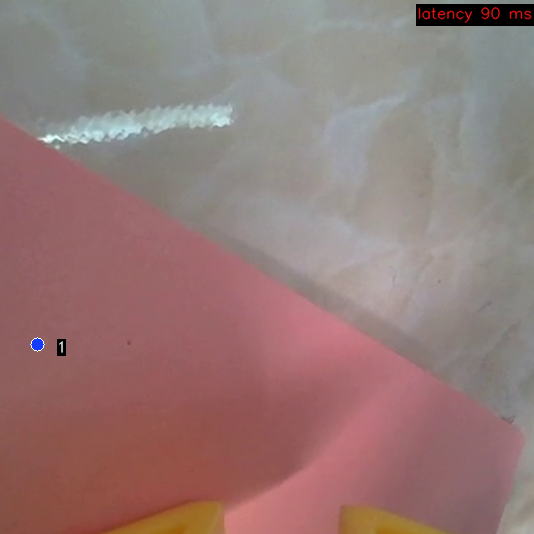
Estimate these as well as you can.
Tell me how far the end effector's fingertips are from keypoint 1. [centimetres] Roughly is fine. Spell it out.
five centimetres
